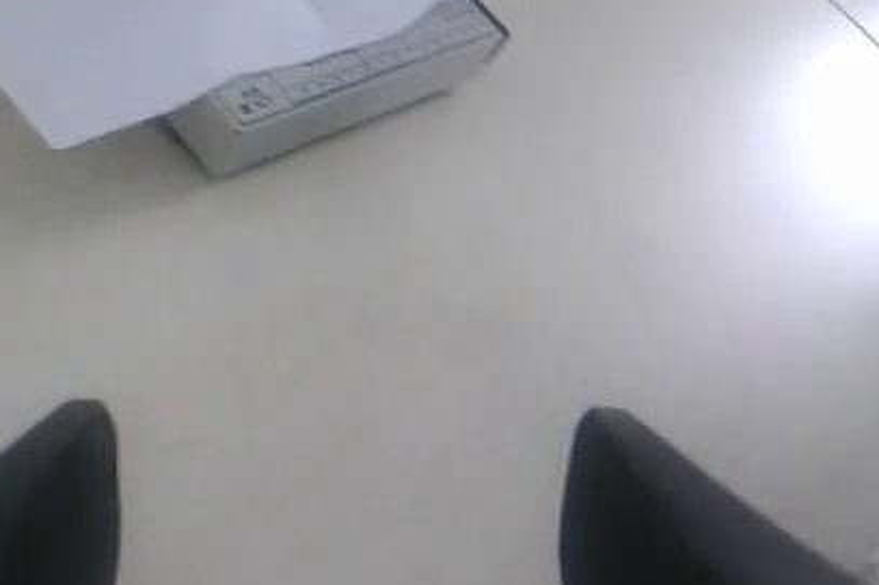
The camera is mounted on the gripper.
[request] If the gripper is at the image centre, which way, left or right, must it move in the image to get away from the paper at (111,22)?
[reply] right
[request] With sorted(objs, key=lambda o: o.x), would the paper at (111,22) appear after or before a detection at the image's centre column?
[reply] before
